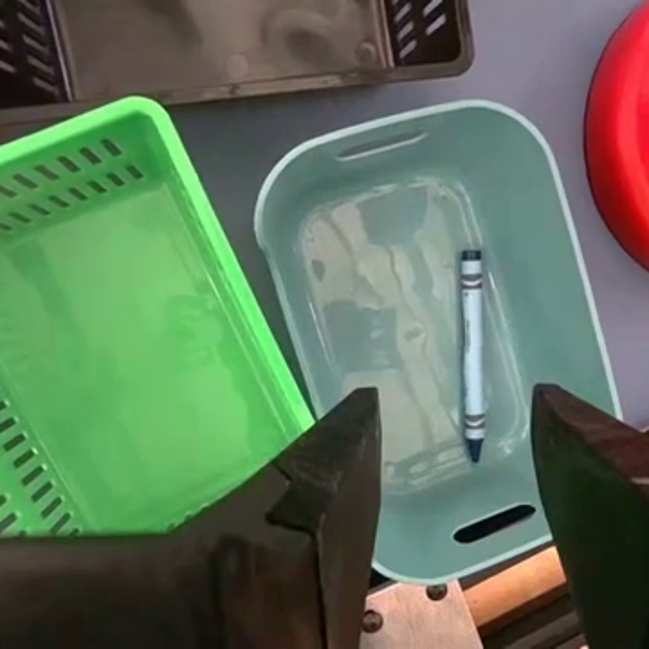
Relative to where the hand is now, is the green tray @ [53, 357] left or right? My answer: left.
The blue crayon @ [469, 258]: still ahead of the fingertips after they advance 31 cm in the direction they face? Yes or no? no
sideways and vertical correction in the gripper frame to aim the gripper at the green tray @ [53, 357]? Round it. Move the gripper 0.14 m left and 0.04 m down.
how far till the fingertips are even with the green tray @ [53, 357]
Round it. About 0.11 m along the axis.
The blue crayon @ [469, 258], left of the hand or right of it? It's right for the blue crayon @ [469, 258].
